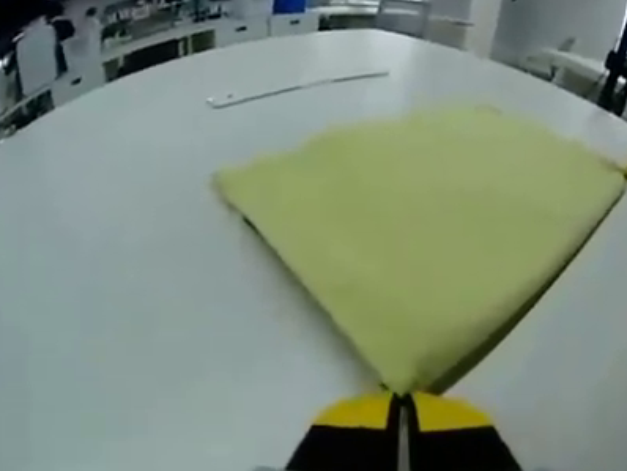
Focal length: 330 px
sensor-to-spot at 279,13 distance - 2.149 meters
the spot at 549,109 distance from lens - 0.428 meters
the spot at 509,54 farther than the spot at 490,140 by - 3.361 meters
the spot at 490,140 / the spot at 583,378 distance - 0.257 meters
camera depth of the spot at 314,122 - 0.353 meters
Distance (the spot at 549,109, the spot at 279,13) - 2.376 meters
